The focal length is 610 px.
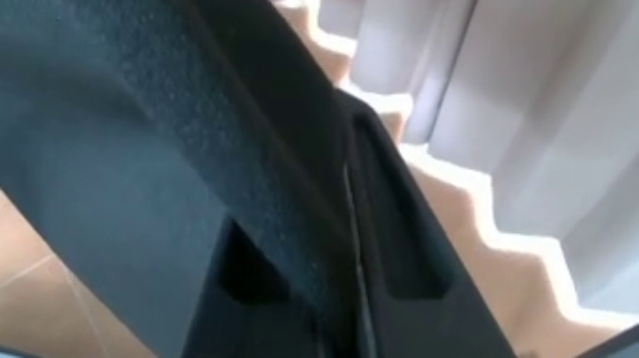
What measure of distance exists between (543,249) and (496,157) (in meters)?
0.22

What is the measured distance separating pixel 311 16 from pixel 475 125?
48.6cm

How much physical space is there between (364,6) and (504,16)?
36.6 centimetres

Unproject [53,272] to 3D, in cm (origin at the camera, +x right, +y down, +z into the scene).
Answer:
(-52.3, 18.4, 116.5)

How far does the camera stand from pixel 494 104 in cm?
110.0

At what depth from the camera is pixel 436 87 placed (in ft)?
3.96

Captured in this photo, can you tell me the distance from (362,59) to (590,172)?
1.752 feet

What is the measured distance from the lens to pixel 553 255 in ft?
4.12

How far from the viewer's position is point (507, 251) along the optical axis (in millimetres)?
1285

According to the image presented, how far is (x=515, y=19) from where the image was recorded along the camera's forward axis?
0.93 meters

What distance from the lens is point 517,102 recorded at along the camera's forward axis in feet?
3.45

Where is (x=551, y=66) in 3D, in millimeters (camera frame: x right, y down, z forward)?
(345, -169, 932)

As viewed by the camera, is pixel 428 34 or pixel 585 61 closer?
pixel 585 61

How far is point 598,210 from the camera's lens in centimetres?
106.7

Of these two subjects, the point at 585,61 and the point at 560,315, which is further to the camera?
the point at 560,315

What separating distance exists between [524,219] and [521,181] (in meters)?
0.11

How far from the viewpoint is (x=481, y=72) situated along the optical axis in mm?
1069

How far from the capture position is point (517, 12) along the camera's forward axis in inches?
35.99

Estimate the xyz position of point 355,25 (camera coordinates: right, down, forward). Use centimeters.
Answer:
(7.7, -33.9, 133.6)

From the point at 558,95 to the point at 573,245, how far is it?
1.180ft

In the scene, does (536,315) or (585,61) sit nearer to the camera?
(585,61)
